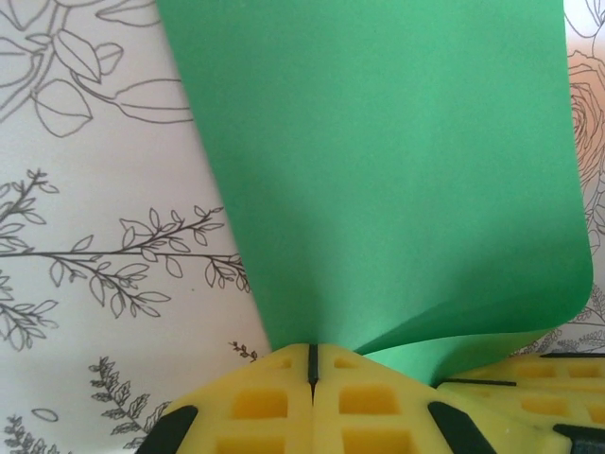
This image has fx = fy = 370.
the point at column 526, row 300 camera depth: 4.4 inches.
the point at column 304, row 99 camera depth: 3.1 inches.
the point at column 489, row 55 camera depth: 3.6 inches.
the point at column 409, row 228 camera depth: 3.7 inches.
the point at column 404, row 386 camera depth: 2.7 inches.
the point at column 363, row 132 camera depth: 3.4 inches.
